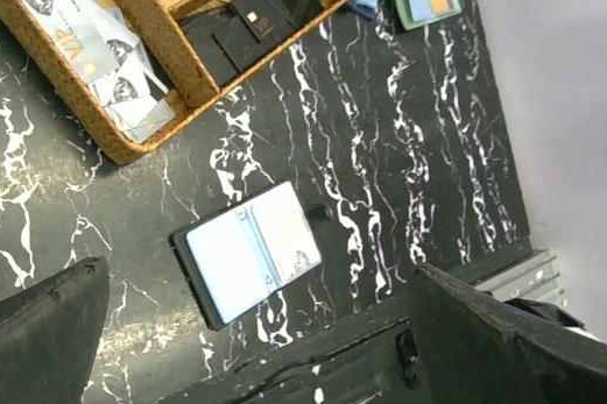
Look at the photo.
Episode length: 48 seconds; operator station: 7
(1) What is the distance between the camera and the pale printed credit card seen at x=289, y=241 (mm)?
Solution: 540 mm
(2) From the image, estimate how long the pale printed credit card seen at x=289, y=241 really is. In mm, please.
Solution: 94 mm
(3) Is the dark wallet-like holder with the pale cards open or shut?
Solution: Open
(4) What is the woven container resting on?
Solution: It is resting on a black surface with white marble-like veins.
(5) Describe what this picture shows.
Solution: A camera between two dark gripper fingers looks down at a black marble-patterned surface holding a woven divided tray of papers and dark items, with a dark wallet-like holder containing pale cards nearby.
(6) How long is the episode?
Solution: The episode is 48 seconds long.
